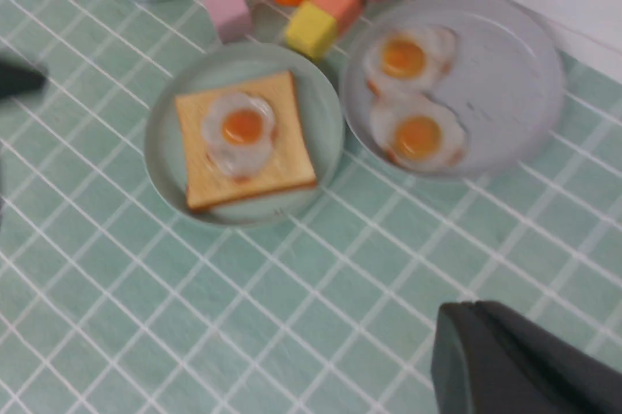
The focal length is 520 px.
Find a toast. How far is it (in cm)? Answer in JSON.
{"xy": [216, 190], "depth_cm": 46.7}
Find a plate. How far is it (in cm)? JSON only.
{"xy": [242, 62], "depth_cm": 51.0}
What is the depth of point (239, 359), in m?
0.444
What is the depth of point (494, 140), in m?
0.456
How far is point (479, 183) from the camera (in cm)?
45.3
